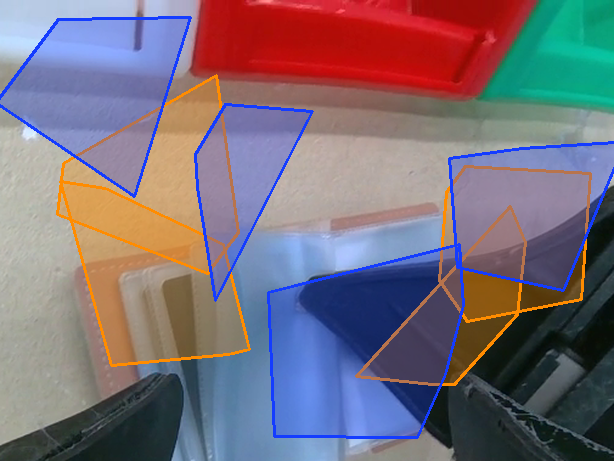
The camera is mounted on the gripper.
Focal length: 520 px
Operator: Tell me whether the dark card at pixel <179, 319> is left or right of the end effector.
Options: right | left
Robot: left
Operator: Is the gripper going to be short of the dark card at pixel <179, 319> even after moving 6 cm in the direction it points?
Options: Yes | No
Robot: No
